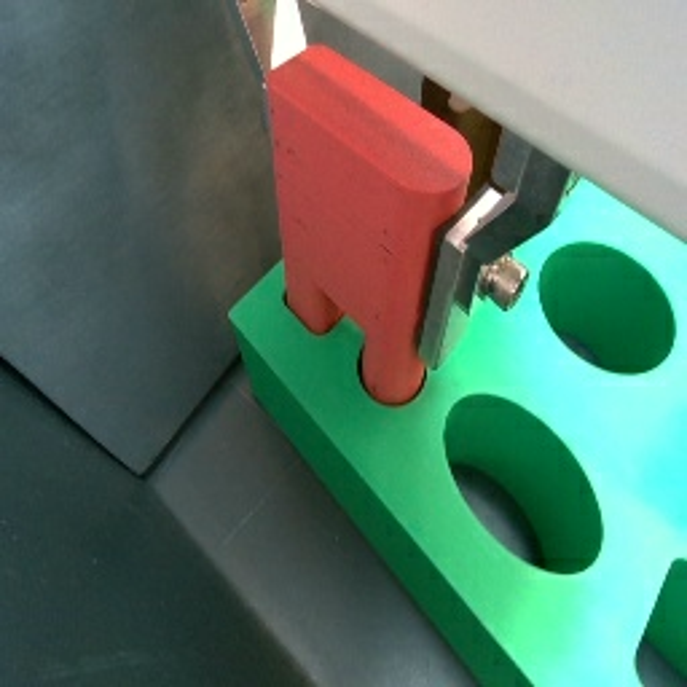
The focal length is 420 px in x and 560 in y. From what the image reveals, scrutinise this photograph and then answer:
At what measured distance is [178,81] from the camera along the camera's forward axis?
0.664 feet

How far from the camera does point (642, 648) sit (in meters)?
0.16

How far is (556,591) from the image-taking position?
12.4 cm

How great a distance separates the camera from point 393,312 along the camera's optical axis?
132 millimetres

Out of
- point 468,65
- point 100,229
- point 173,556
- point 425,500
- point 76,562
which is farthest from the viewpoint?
point 100,229

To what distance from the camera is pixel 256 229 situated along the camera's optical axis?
226 mm

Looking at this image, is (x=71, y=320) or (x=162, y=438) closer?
(x=71, y=320)

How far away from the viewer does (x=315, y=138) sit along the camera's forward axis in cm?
12.1

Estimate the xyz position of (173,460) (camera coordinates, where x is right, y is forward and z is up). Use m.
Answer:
(-0.079, 0.204, -0.042)

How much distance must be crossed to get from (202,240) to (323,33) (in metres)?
0.13

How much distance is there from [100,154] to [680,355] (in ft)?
0.81

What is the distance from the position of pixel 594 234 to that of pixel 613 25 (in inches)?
6.20

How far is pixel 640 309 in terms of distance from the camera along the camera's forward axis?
188 millimetres

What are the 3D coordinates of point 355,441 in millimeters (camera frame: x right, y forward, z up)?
(7, 157, -27)

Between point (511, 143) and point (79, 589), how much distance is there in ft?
0.44

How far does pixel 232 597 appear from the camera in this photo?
17.2cm

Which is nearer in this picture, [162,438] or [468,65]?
[468,65]

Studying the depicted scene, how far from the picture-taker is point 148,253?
0.640 ft

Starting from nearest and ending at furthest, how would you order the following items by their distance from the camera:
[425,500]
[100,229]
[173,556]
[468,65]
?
[468,65] → [425,500] → [173,556] → [100,229]

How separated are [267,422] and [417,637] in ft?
0.33

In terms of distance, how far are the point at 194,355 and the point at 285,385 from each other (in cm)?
6.5

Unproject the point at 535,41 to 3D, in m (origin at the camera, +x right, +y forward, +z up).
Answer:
(0.029, 0.061, 0.034)

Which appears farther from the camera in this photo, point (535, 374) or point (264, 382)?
point (264, 382)
